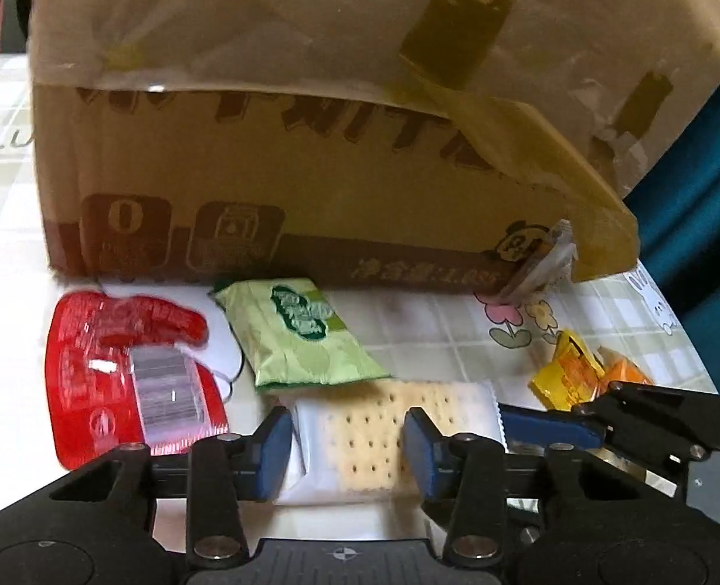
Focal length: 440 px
Operator: farther from camera: the cardboard box @ 296,94 or the green packet @ 302,334?
Robot: The green packet sits farther back.
Operator: farther from camera: the spot at pixel 85,339 or the spot at pixel 135,33?
Robot: The spot at pixel 85,339 sits farther back.
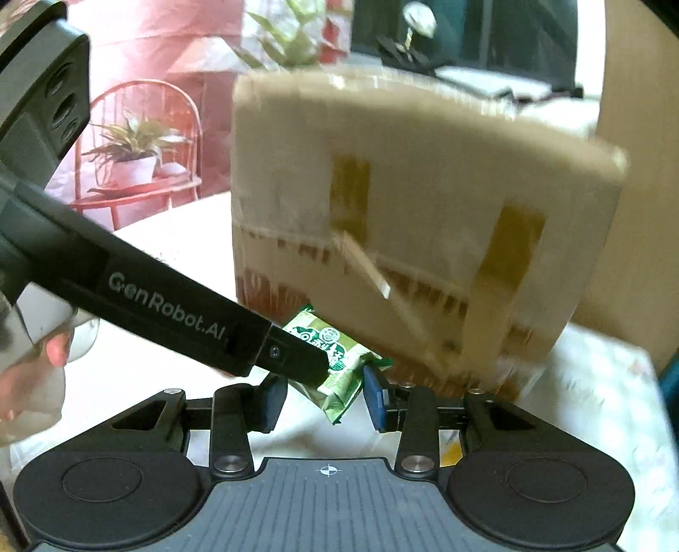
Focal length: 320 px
Operator: farther from camera: the spot at pixel 254,249 or the spot at pixel 152,57?
Robot: The spot at pixel 152,57 sits farther back.
Operator: farther from camera: the spot at pixel 183,235 or the spot at pixel 221,209?
Robot: The spot at pixel 221,209 sits farther back.
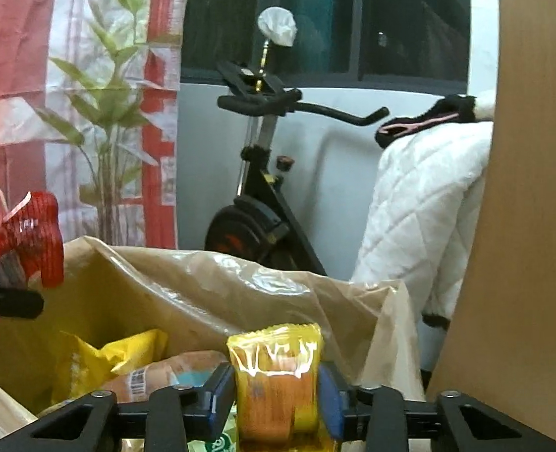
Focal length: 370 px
Operator: farther from camera: the yellow-orange wrapped snack @ 276,374 or the bread-like pack @ 176,367?
Robot: The bread-like pack sits farther back.
Operator: farther from camera: the spot at pixel 27,88 or the yellow packet @ 111,358?
Robot: The spot at pixel 27,88 sits farther back.
